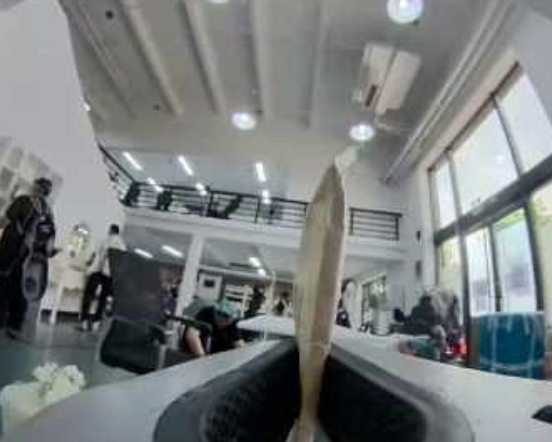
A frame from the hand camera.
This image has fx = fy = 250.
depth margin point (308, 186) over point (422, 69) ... 2.19 m.
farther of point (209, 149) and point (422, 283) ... Point (209, 149).
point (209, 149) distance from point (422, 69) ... 5.65 m.
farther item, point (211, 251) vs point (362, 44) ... Point (211, 251).
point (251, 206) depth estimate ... 6.86 m.
